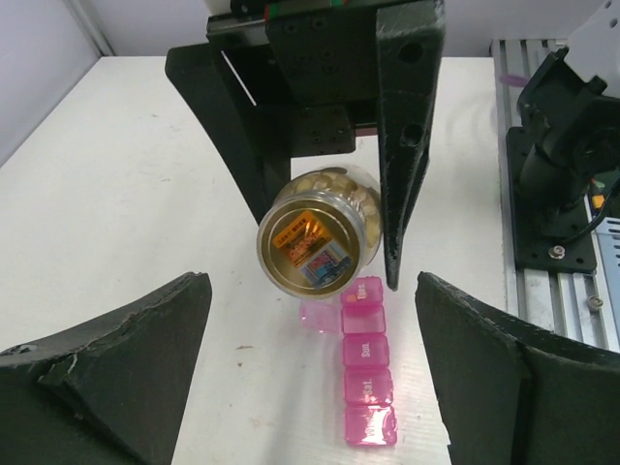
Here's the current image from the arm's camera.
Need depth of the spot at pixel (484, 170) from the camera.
Roughly 0.438 m from the viewpoint.
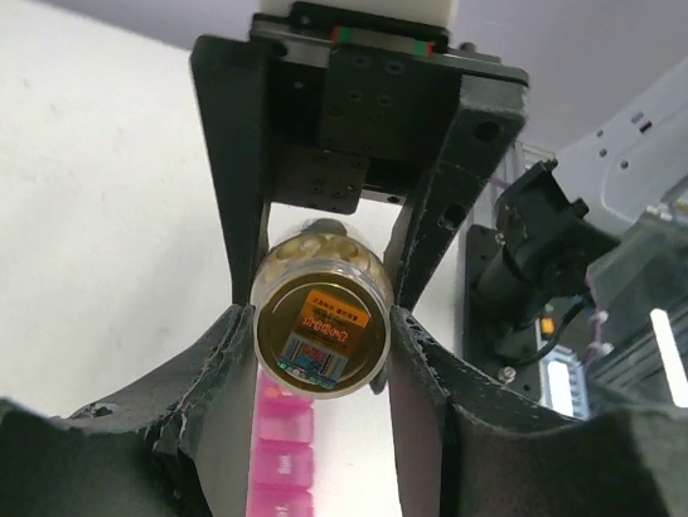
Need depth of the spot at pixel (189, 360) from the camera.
Roughly 0.102 m from the viewpoint.
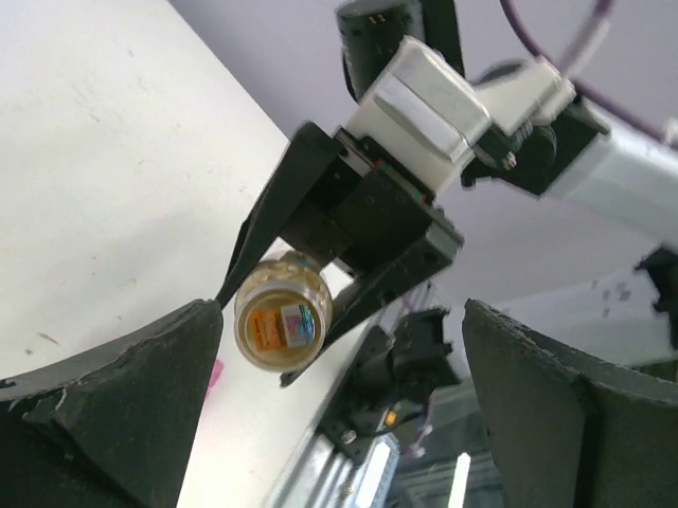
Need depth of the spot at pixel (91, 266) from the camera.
Roughly 0.379 m from the viewpoint.
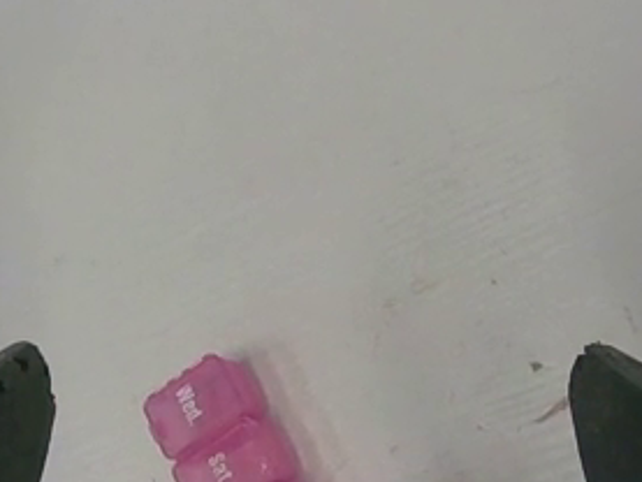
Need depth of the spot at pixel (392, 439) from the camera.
Roughly 0.334 m from the viewpoint.
